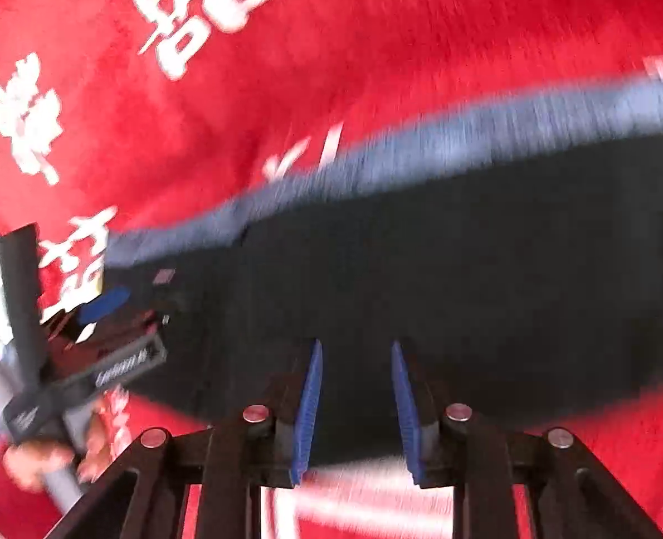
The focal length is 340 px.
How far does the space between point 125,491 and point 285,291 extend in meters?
0.181

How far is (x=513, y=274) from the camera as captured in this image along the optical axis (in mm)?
151

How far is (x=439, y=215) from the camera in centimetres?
18.2

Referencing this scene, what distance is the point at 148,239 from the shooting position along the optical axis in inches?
13.64

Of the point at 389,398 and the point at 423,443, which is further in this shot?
the point at 389,398

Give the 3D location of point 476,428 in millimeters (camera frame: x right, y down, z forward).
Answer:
(33, 38, 69)

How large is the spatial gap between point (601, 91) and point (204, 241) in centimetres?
33.6

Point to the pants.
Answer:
[493, 253]

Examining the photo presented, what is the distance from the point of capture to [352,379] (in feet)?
0.609

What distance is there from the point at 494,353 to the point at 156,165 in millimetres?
379

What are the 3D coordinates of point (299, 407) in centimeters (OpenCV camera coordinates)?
(-0.9, 3.6, 8.4)

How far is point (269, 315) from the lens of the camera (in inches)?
9.22

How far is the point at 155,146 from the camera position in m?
0.315

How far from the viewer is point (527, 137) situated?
0.161 metres

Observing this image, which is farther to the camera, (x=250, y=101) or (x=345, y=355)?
(x=250, y=101)

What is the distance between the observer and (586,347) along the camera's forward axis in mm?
123

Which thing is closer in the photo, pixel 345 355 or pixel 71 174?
pixel 345 355

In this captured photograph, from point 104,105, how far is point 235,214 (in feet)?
0.634
